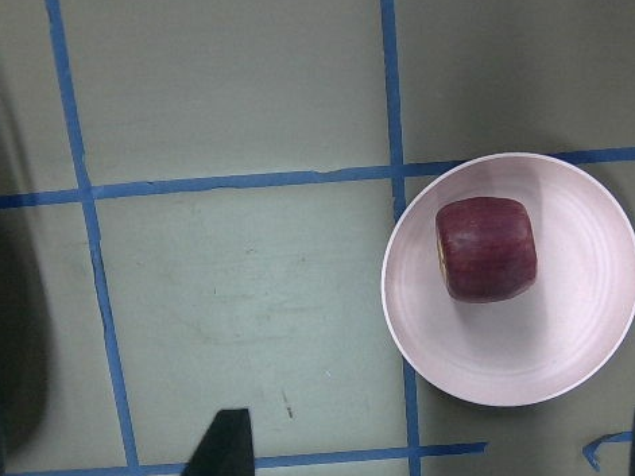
If we only count the gripper's forward direction, how far is the wide pink plate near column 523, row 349 from the fingertips (metres)? Return JSON. Answer: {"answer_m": 0.340}
Range to the dark red apple (metres)? Return JSON. Answer: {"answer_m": 0.415}
right of the claw: the wide pink plate? Return JSON. Answer: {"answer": true}
What's the lateral misalignment of the dark red apple relative to the jaws (metres)? Return JSON. Use signs: + is right. Answer: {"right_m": 0.043}
